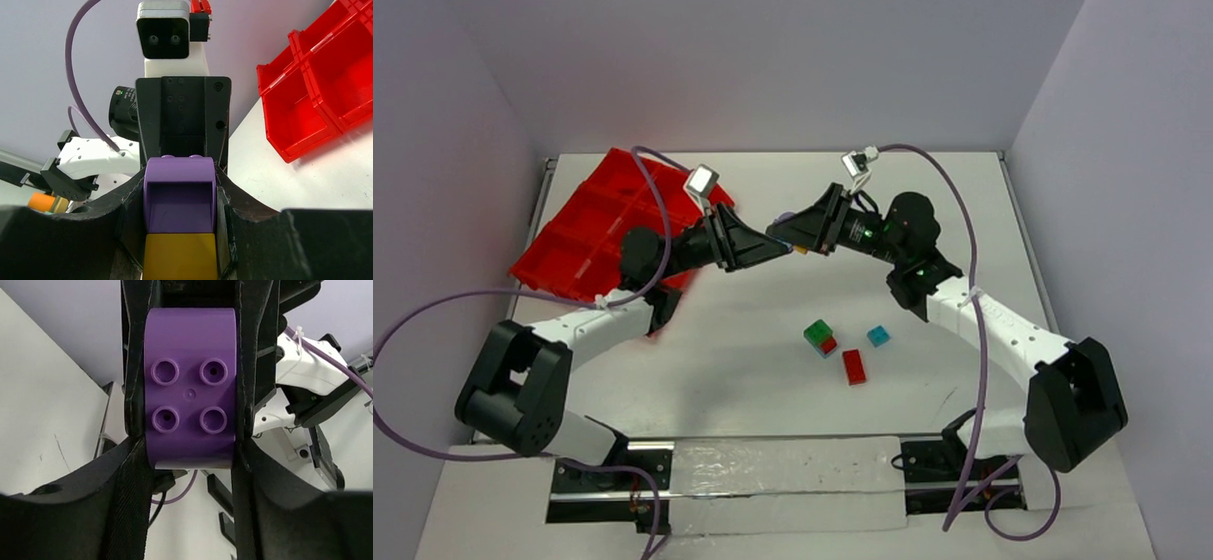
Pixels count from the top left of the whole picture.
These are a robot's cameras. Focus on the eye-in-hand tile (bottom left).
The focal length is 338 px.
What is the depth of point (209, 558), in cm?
78.6
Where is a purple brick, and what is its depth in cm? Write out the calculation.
Pixel: (190, 385)
Edges: (190, 307), (190, 467)
Apparent span = 467 - 307 = 160 px
Actual span ≈ 5.7 cm
Depth = focal length × actual span / apparent span = 338 × 5.7 / 160 = 12.0 cm
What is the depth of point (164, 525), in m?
0.686
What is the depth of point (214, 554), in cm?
81.1
